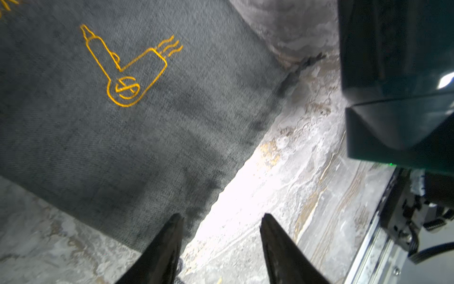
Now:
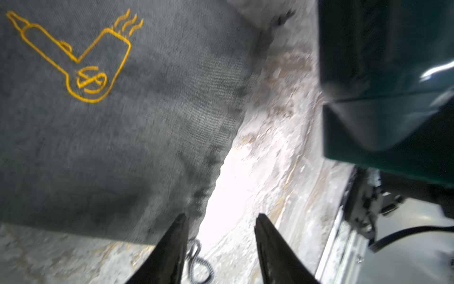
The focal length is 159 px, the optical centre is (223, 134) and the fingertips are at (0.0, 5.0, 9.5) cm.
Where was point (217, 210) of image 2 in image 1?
[245, 197]
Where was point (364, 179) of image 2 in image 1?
[406, 186]
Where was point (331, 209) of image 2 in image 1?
[366, 212]
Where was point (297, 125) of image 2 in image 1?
[334, 123]
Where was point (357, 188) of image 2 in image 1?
[397, 195]
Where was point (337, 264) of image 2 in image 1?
[371, 272]
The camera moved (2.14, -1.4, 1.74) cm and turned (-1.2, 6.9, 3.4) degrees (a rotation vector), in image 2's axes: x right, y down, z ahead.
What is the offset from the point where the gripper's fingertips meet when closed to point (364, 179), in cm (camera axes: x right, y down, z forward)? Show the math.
Same point in image 1: (406, 186)
Lens distortion: small
With the camera's turn undone = (406, 186) rotated by (1.2, -6.9, -3.4) degrees = (368, 167)
Parallax in y = 167 - 179 = -12 px
Pixels from centre = 167 - 134 = 33 px
Depth = (focal length * move down - pixels from centre * move ahead) / parallax = (159 * (-1.4) - 33 * 1.74) / (-12) = (-222.6 - 57.42) / (-12) = -280.02 / (-12) = 23.3 cm
Right of the camera: about 20.7 cm
Down from the camera: about 6.2 cm
From the fingertips = (right, down, depth) - fingertips = (20.7, 6.2, 23.3) - (0.0, 5.0, 9.5) = (20.7, 1.2, 13.8) cm
Between the fingers? no
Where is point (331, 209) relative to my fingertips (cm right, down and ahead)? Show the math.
Same point in image 1: (366, 212)
Lens distortion: small
With the camera's turn undone = (366, 212) rotated by (1.2, -6.9, -3.4) degrees = (337, 194)
Parallax in y = 194 - 209 = -15 px
Pixels from centre = 194 - 134 = 60 px
Depth = (focal length * move down - pixels from centre * move ahead) / parallax = (159 * (-1.4) - 60 * 1.74) / (-15) = (-222.6 - 104.4) / (-15) = -327 / (-15) = 21.8 cm
Right of the camera: about 14.8 cm
Down from the camera: about 9.6 cm
From the fingertips = (right, down, depth) - fingertips = (14.8, 9.6, 21.8) - (0.0, 5.0, 9.5) = (14.8, 4.6, 12.3) cm
Between the fingers? no
